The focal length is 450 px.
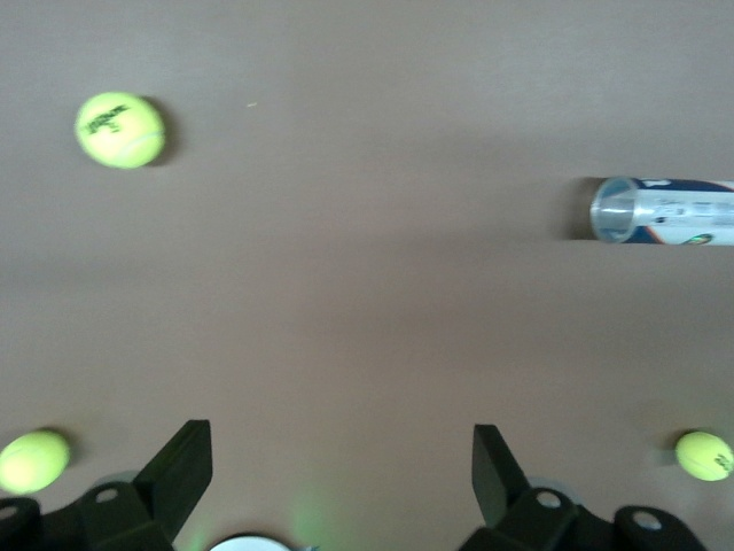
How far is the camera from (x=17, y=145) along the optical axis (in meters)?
0.441

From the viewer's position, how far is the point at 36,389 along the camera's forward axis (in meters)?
0.537

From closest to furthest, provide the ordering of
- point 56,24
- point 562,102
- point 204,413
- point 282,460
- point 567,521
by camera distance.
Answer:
point 567,521 < point 56,24 < point 562,102 < point 204,413 < point 282,460

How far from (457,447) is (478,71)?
49.4cm

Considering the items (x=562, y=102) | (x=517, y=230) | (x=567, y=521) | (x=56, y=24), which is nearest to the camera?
(x=567, y=521)

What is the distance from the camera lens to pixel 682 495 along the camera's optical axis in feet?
2.410

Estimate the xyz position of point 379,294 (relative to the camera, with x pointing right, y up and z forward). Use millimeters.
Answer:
(10, -17, 543)

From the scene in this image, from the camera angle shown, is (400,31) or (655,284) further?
(655,284)

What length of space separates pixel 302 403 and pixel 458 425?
222 millimetres

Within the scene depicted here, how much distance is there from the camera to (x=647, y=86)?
492 millimetres

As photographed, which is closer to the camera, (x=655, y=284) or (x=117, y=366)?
(x=117, y=366)

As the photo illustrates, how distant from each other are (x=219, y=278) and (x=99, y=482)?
0.347 metres

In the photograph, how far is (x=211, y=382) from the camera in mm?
560

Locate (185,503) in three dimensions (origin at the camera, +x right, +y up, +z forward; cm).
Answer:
(-5.5, -6.6, 13.1)

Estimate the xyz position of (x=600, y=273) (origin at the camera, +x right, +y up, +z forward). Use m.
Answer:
(0.295, 0.009, 0.568)

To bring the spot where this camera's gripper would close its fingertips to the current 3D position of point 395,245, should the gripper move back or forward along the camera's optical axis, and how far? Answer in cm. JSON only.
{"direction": "forward", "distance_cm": 35.8}

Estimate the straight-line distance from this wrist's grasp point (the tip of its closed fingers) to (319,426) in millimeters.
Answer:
462

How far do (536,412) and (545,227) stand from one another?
27.3 centimetres

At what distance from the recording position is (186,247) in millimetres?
497

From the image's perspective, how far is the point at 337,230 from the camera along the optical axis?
1.669 ft

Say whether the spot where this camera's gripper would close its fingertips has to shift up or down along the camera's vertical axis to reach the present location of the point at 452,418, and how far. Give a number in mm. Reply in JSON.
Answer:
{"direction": "down", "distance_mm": 131}

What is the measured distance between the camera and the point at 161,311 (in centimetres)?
52.0

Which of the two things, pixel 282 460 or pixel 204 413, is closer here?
pixel 204 413

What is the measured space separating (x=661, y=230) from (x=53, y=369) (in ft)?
2.355

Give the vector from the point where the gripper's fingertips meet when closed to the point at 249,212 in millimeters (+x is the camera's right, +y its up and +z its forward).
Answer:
(-124, 137, 327)

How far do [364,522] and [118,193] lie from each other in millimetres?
569

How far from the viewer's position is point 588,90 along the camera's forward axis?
0.485 metres
